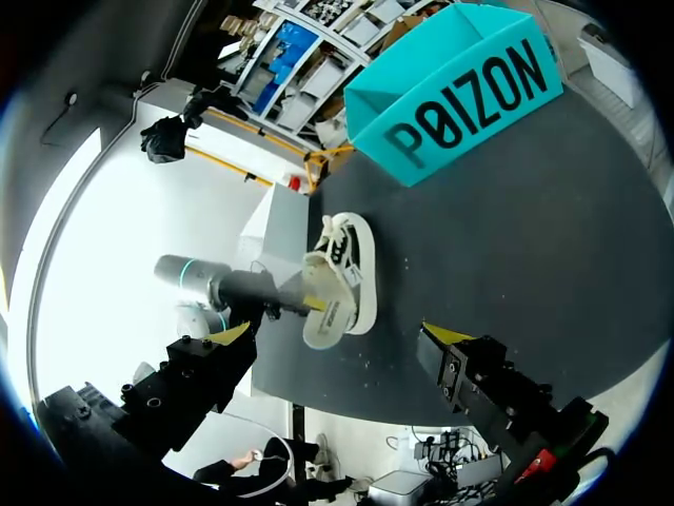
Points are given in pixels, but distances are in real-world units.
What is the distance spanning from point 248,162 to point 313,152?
755 mm

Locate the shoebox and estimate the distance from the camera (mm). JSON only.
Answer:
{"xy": [454, 91], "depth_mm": 222}

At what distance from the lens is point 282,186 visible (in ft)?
2.40

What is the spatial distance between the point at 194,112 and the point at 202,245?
48.65 inches

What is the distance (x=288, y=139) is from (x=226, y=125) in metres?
0.72

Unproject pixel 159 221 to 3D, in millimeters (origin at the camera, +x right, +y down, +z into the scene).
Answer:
(-1498, -234, 1430)

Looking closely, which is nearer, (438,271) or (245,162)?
(438,271)

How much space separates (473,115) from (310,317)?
1.370ft

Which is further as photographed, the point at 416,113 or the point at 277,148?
the point at 277,148

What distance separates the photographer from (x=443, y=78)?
20.9cm

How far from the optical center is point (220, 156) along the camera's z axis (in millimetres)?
2102

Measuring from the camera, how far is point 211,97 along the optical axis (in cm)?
143.6

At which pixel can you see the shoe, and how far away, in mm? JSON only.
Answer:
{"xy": [342, 276], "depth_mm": 374}

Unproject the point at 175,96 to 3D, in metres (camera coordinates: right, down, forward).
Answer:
(-1.814, -1.718, 1.537)

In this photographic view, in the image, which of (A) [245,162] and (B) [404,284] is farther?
(A) [245,162]

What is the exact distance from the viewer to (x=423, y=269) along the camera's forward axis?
1.078 ft

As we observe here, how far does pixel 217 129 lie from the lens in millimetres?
1801

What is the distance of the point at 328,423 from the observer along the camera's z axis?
4.149ft

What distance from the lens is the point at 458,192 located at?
314 millimetres
